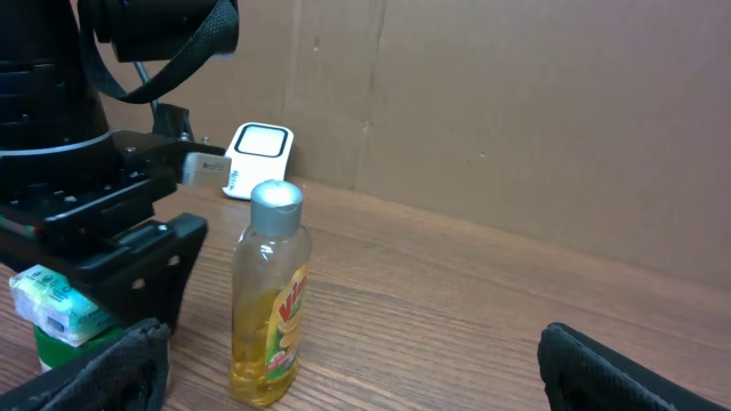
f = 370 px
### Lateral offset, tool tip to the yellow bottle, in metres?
left: 0.056

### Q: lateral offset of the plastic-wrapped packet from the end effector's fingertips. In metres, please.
left: 0.155

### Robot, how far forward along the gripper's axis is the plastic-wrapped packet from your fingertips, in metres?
0.072

